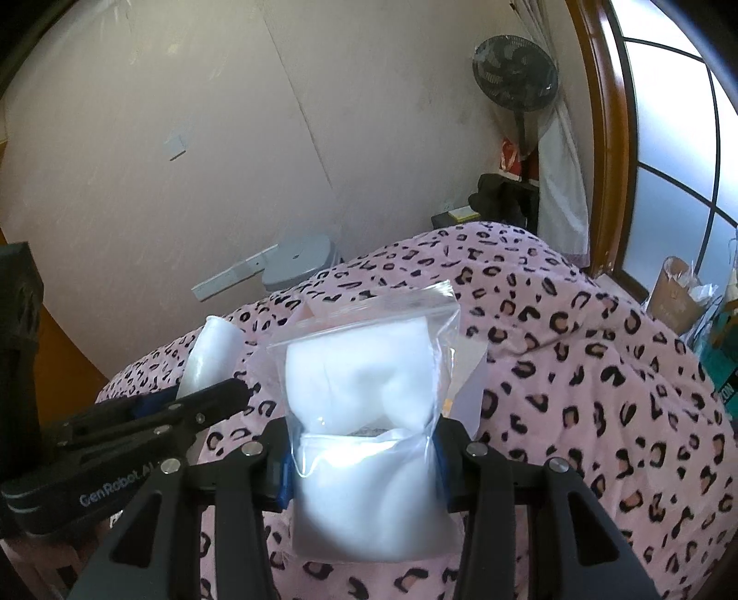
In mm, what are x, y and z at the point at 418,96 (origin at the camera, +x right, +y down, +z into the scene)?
(231, -940, 909)

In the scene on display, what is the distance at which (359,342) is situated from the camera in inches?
4.03

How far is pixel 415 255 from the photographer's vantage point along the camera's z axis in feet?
1.984

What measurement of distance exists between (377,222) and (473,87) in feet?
2.719

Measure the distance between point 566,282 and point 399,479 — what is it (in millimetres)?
434

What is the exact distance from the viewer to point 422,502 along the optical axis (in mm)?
72

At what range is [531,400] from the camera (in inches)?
11.74

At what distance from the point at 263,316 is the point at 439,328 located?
0.566 meters

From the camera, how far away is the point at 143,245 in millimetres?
1014

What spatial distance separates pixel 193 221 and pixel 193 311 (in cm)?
49.4

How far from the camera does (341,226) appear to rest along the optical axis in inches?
48.48

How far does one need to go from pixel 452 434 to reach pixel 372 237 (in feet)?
4.215

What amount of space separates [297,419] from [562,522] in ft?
0.288

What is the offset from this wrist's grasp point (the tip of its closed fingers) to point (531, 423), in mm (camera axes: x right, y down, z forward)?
(199, 88, 150)

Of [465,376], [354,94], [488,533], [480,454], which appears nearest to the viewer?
[488,533]

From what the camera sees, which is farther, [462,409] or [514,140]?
[514,140]

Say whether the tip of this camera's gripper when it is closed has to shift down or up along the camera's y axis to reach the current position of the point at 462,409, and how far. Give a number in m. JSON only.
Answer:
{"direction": "down", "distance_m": 0.028}

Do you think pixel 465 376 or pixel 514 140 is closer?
pixel 465 376

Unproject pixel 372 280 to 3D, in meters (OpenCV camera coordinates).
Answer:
(0.020, -0.079, 0.585)

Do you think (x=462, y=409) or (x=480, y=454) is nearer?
(x=480, y=454)

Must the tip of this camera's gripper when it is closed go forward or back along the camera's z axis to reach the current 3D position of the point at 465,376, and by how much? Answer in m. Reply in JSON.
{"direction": "forward", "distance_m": 0.053}

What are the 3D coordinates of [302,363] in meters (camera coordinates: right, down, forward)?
(-0.022, 0.016, 0.103)

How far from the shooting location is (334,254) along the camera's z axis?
1.013 m

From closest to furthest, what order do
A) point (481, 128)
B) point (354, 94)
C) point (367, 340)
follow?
point (367, 340), point (354, 94), point (481, 128)

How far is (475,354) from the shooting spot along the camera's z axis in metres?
0.192

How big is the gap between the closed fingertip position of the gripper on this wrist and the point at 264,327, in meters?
0.502

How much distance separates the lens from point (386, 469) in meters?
0.076
